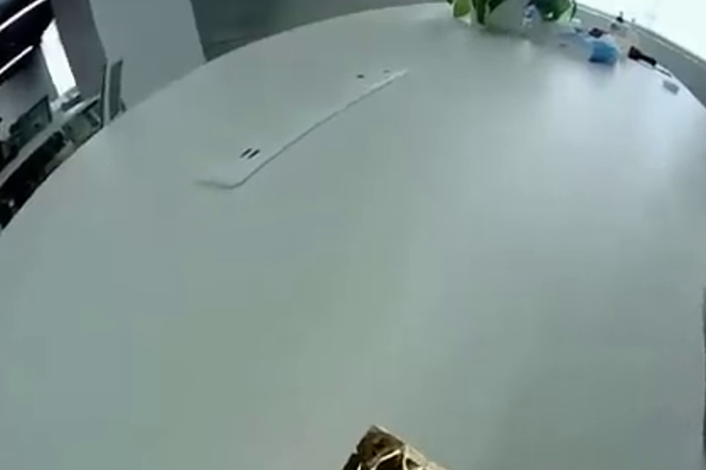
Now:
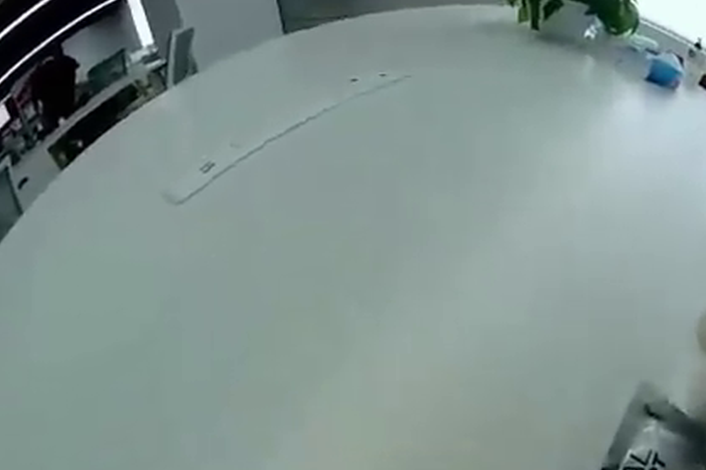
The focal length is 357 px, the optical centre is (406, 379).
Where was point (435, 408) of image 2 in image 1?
[606, 321]
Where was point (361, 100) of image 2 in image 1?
[382, 93]
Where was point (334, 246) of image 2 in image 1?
[458, 209]
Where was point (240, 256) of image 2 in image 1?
[360, 223]
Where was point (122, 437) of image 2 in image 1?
[278, 432]
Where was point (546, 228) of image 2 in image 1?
[601, 190]
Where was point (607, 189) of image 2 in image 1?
[619, 158]
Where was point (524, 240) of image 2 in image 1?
[593, 199]
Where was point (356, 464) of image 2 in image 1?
[576, 373]
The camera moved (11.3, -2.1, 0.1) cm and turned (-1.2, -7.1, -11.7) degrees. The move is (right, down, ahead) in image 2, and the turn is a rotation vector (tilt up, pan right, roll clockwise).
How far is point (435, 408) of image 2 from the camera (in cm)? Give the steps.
In image 1: (606, 321)
Lens distortion: too large to triangulate
Estimated depth ~ 14.4 cm
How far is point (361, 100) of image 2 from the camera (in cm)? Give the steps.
In image 1: (382, 93)
Lens distortion: too large to triangulate
Estimated depth ~ 26.8 cm
